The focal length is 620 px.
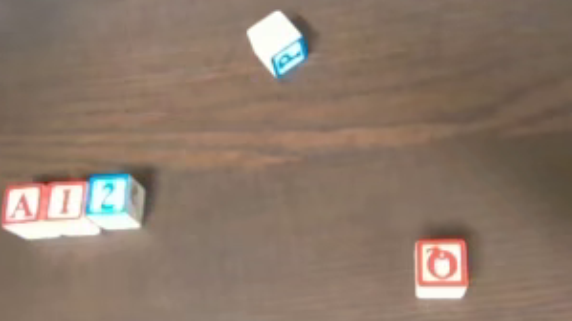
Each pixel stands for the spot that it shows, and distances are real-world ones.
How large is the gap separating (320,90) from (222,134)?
0.080 m

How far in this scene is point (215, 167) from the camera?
0.459 meters

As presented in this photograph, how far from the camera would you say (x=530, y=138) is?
0.423m

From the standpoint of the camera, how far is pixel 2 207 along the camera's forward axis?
478mm

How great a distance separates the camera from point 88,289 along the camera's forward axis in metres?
0.437

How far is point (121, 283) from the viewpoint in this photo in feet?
1.425

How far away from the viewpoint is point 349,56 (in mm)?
477

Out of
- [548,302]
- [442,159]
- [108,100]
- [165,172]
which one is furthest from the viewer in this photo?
[108,100]

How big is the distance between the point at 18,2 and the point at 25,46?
0.050 m

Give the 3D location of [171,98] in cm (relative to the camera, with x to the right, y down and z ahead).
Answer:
(-8.9, -4.8, 49.1)

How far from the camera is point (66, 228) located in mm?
443

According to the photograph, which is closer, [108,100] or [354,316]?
[354,316]

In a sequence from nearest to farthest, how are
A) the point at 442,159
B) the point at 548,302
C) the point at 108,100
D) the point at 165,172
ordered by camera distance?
the point at 548,302
the point at 442,159
the point at 165,172
the point at 108,100

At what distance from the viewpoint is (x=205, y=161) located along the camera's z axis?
1.517 ft

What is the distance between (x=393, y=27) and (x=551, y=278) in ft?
0.716

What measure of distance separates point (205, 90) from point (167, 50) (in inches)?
2.07

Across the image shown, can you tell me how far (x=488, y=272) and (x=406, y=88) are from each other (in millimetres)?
146

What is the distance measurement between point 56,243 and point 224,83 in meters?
0.174

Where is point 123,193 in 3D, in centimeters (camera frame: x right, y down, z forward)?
(-11.1, 2.3, 42.7)

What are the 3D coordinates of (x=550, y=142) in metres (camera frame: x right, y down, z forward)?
(0.180, -0.012, 0.419)

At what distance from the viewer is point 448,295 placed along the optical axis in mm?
383

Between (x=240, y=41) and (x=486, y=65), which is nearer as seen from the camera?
(x=486, y=65)

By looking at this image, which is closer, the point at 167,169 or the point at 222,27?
the point at 167,169
